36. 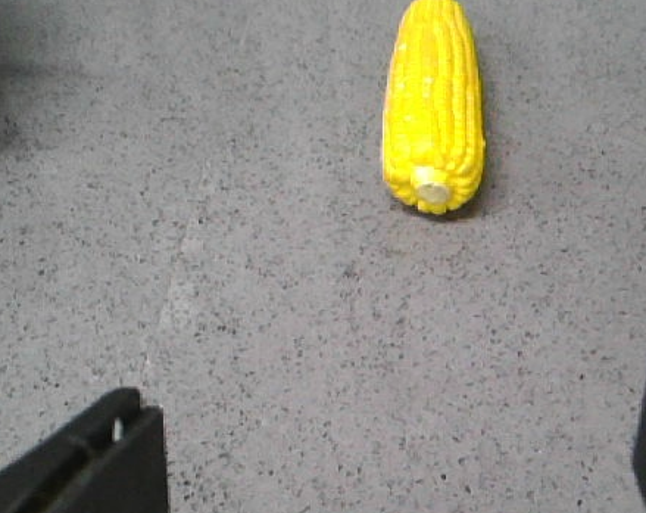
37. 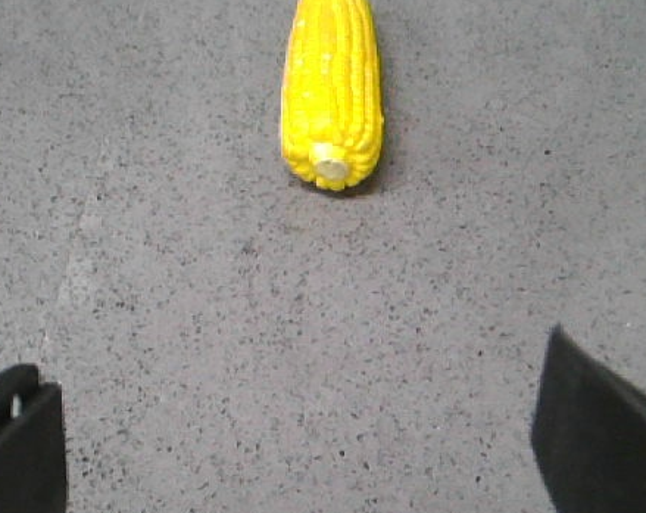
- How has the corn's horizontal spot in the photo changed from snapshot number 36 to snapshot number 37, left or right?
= left
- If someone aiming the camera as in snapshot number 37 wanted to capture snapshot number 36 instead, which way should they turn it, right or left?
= left
